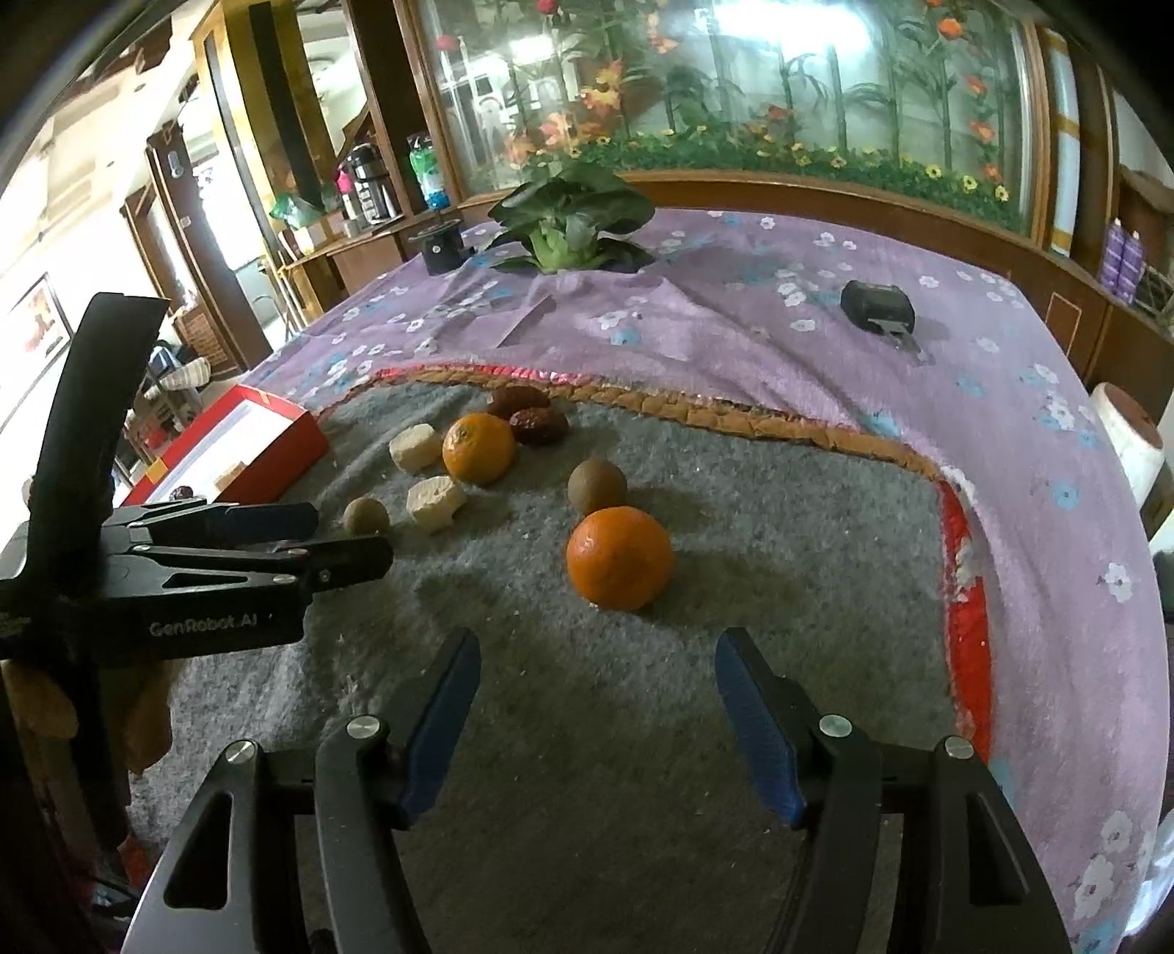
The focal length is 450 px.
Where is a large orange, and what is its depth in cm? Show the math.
Location: (617, 555)
Edge pixels: (566, 558), (673, 558)
Size in pixels = 673 - 566 = 107 px
Actual size ≈ 3.4 cm
Distance = focal length × actual size / size in pixels = 450 × 3.4 / 107 = 14.3 cm
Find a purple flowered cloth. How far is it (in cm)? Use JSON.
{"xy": [748, 332], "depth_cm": 24.2}
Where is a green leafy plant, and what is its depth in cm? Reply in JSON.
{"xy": [560, 213], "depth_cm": 33.2}
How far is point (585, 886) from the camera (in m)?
0.098
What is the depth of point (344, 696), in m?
0.148
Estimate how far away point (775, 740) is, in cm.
7.1
